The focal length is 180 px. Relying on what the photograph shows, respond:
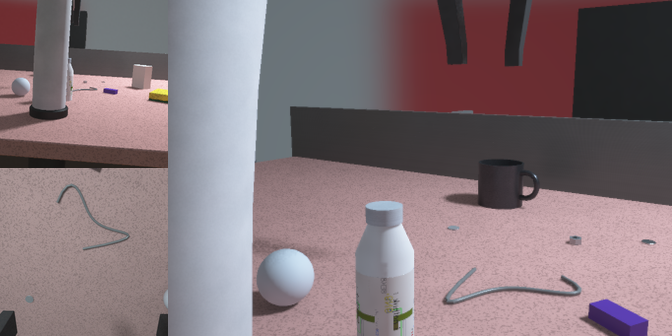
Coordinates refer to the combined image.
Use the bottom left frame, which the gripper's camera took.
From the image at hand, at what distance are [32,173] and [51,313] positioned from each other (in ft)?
0.987

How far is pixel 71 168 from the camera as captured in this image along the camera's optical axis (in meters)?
0.314

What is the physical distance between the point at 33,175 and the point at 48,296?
0.251 meters

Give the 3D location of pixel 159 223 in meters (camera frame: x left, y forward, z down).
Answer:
(-0.147, 0.337, -0.055)

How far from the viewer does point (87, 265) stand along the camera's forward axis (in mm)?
372

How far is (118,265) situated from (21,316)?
0.258 m

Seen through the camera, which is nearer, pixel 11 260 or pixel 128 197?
pixel 128 197

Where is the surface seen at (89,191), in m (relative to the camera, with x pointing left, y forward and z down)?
(-0.011, 0.325, -0.111)

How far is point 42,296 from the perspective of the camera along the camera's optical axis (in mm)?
400

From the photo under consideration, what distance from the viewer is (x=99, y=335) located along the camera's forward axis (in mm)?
428

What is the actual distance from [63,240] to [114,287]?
0.151m

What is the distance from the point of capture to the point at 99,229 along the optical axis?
346 mm

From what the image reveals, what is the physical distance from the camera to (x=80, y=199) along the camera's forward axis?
0.330 meters

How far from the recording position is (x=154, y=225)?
1.111 feet

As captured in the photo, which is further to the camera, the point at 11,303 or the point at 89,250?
the point at 11,303

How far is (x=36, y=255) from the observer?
370 millimetres

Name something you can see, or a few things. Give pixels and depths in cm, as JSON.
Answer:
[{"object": "coin", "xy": [29, 299], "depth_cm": 40.1}]

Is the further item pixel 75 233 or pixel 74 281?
pixel 74 281
